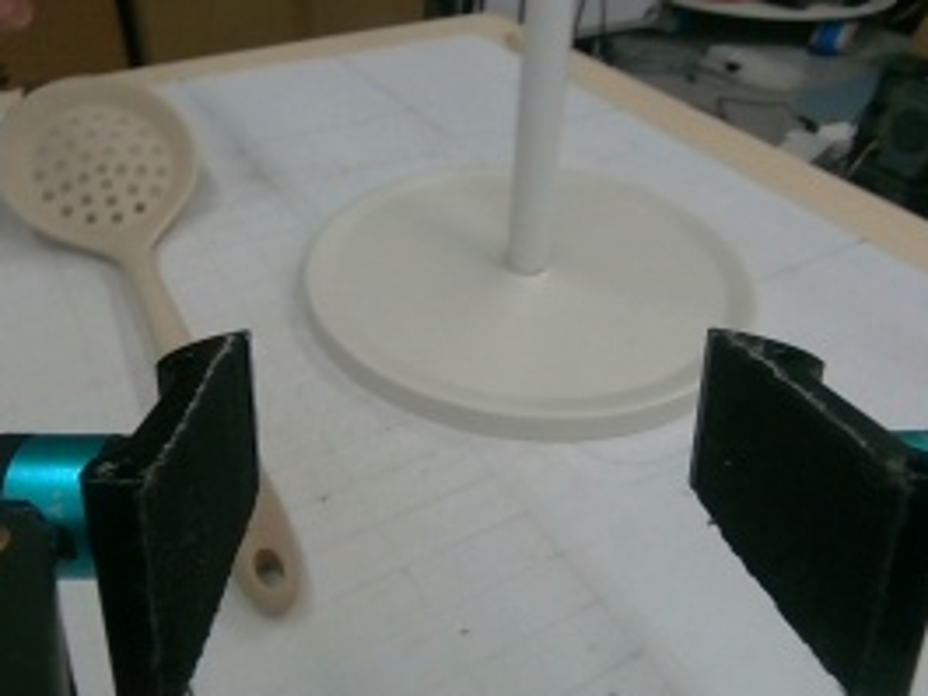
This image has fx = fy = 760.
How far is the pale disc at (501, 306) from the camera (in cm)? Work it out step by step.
True size ≈ 19.5 cm
Endpoints: (309, 306), (751, 306)
Apparent size = 751 − 309 = 442 px
Distance = focal length × true size ÷ apparent size = 760 × 19.5 ÷ 442 = 33.5 cm
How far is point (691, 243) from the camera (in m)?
0.377
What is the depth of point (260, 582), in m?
0.227
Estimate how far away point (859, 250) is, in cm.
39.3
